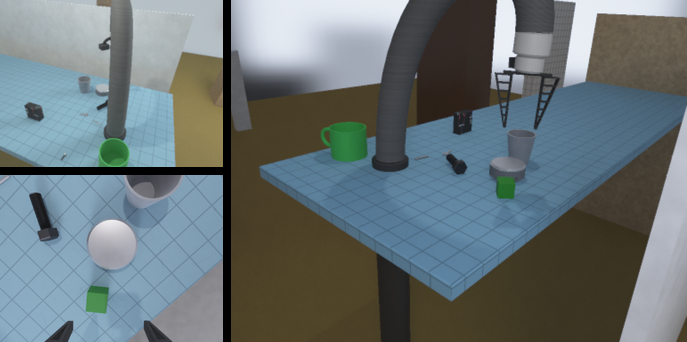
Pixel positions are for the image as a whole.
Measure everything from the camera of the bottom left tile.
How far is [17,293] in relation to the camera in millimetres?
264

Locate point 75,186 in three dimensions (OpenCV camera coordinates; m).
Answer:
(-0.064, -0.131, 0.239)

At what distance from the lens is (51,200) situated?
9.55 inches

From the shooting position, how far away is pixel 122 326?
266mm

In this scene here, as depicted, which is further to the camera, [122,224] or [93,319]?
[93,319]

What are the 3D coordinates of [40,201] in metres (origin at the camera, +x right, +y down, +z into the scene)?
(-0.120, -0.097, 0.225)

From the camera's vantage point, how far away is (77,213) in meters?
0.244

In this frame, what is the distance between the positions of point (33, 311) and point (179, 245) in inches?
12.31

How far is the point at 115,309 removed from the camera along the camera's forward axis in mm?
262

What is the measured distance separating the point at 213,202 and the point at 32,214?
331 mm

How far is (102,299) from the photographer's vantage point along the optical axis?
22.4 cm

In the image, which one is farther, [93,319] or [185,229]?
[93,319]

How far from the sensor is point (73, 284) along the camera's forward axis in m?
0.259

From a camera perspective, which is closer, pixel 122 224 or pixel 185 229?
pixel 122 224

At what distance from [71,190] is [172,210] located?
0.185 metres

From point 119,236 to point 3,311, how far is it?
27.9cm

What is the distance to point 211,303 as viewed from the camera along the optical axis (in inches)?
18.46
